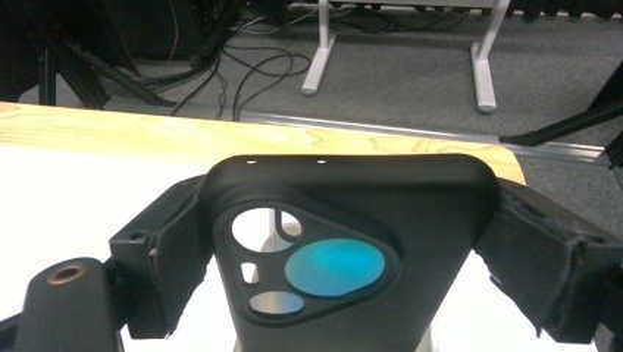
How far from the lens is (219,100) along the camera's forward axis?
1.449 meters

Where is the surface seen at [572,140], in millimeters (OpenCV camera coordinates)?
(997, -135, 1207)

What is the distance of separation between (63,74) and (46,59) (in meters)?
0.086

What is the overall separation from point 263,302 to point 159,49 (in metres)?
1.633

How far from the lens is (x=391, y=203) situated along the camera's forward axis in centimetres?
7.8

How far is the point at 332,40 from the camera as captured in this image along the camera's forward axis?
167.0 centimetres

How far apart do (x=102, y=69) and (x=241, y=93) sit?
572mm

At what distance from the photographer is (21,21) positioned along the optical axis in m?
1.141

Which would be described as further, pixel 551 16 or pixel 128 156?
pixel 551 16

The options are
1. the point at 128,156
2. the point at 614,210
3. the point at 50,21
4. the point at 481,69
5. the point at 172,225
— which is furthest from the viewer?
the point at 481,69

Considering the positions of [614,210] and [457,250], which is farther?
[614,210]

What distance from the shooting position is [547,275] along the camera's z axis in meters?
0.069

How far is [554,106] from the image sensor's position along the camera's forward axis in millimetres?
1330

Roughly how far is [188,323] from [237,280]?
0.193 meters

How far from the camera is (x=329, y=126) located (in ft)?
4.303

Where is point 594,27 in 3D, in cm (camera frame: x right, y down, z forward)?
(147.9, -77.5, 166.0)

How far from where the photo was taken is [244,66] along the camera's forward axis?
159.9cm
